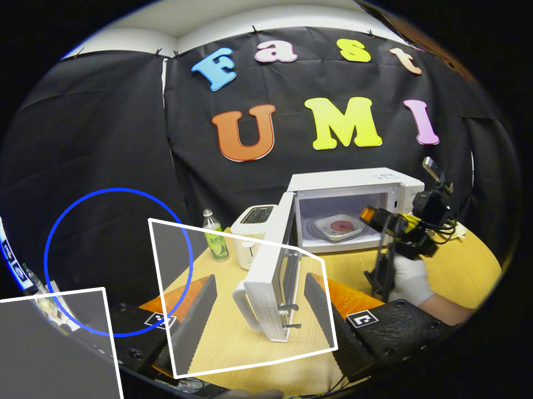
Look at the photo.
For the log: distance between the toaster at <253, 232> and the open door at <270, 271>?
29.2 centimetres
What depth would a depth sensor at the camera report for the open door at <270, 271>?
17.0 centimetres
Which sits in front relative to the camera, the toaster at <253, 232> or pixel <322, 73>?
the toaster at <253, 232>
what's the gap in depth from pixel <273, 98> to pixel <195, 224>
17.4 centimetres
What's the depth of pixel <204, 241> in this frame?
94.2 centimetres
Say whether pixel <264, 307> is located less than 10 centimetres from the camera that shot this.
no
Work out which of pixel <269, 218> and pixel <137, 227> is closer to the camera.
pixel <269, 218>
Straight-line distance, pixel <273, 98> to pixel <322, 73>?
30.4 centimetres
